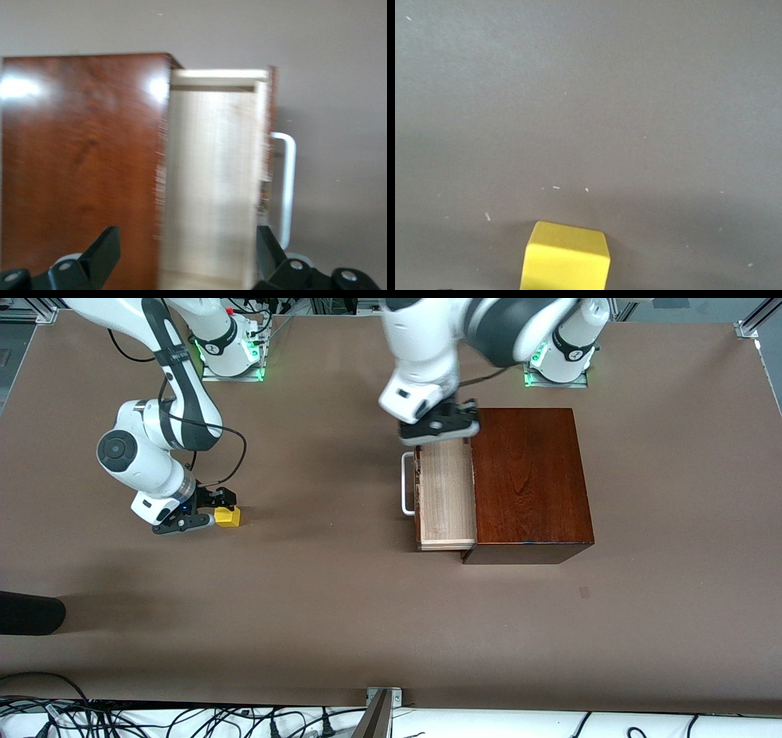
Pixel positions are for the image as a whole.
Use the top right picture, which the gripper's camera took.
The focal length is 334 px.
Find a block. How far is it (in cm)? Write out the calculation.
Position in the image: (564, 274)
Edges: (521, 269), (606, 284)
Apparent span = sqrt((606 - 521)^2 + (284 - 269)^2) = 86 px
Actual span: about 5.1 cm
Depth = focal length * actual span / apparent span = 334 * 5.1 / 86 = 19.8 cm
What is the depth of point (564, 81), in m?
0.22
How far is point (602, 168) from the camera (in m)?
0.23
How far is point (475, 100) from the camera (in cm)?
22.5
